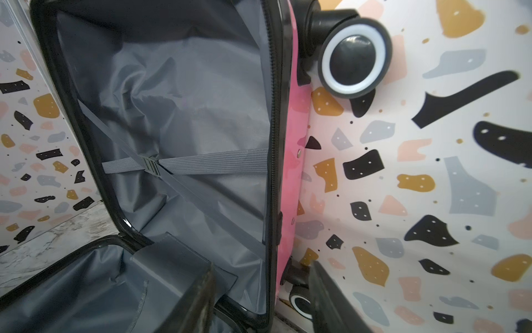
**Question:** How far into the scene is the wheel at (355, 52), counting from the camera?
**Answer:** 15.0 cm

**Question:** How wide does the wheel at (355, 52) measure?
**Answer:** 5.4 cm

